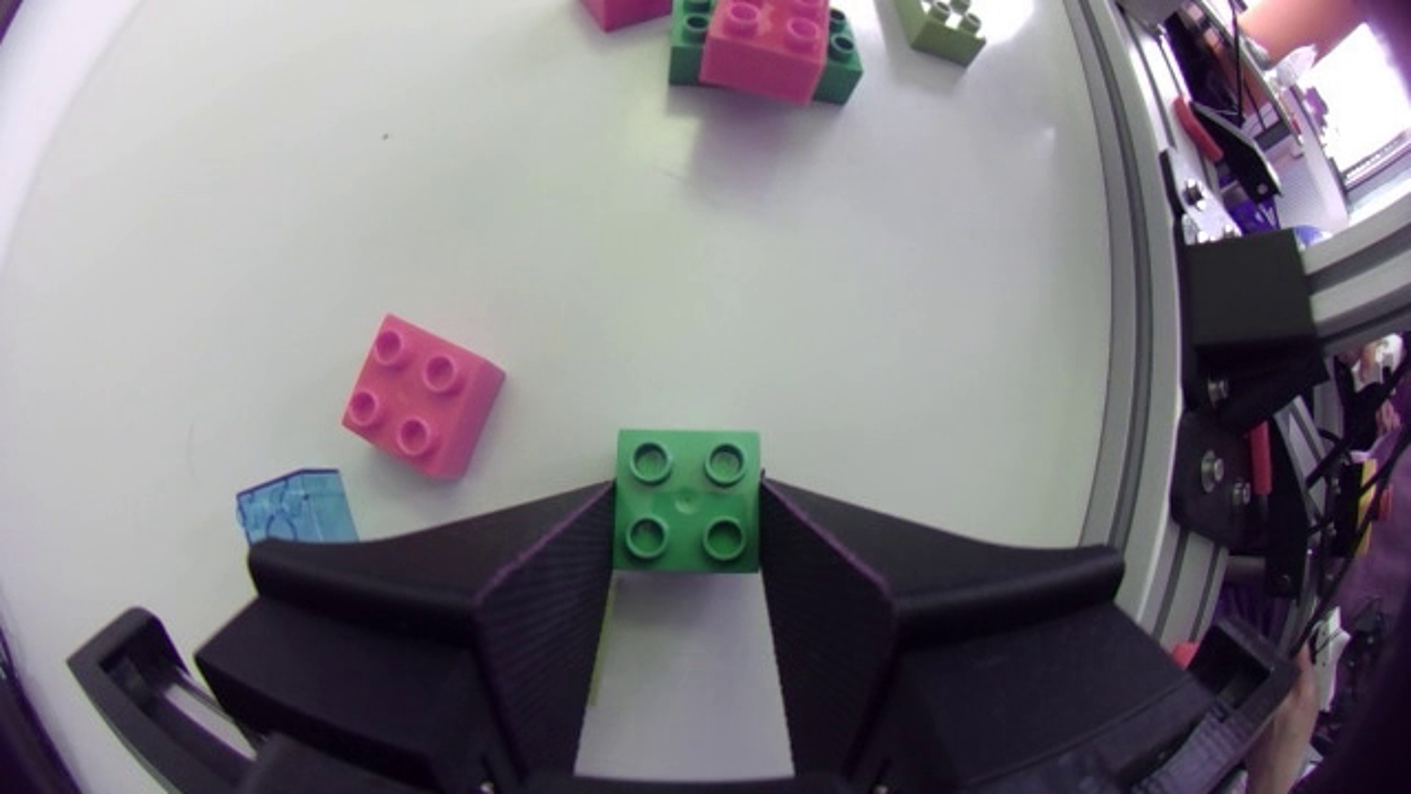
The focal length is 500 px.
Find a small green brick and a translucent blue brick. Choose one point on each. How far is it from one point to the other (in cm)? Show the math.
Small green brick: at (688, 486), depth ≈ 10.4 cm
Translucent blue brick: at (298, 506), depth ≈ 9.8 cm
Offset in the image plane ≈ 10.2 cm
Depth offset = 10.4 - 9.8 = 0.6 cm
Straight-line distance = √(offset in the image plane² + depth offset²) = √(10.2² + 0.6²) = 10.2 cm
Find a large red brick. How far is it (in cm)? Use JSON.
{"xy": [766, 45], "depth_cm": 10.9}
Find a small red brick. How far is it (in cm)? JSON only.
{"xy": [422, 398], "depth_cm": 10.6}
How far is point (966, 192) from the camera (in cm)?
15.2
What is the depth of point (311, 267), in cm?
12.9
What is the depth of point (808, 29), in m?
0.108
